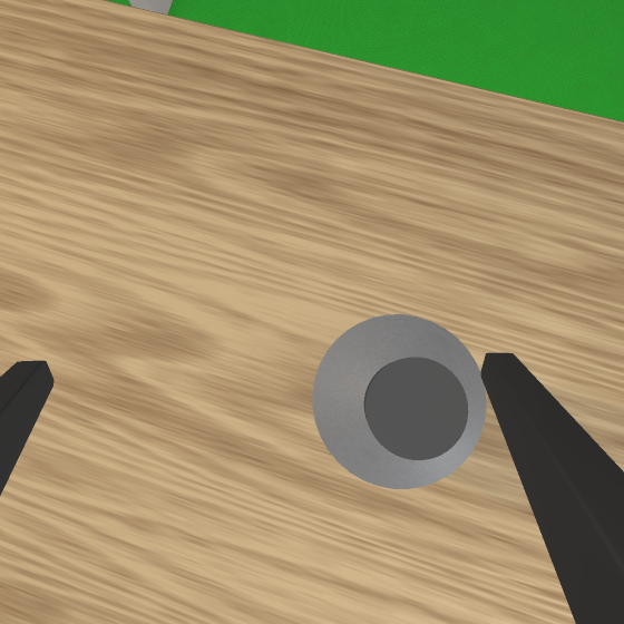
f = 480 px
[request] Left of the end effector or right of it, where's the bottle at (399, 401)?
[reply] The bottle at (399, 401)? right.
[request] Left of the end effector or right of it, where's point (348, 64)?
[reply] Point (348, 64)? right.
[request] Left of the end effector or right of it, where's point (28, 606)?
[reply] Point (28, 606)? left.
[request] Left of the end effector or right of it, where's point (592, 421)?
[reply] Point (592, 421)? right.
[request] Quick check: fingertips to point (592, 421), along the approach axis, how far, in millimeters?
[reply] 114 mm more.
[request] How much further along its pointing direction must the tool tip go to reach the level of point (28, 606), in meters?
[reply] 0.063 m.
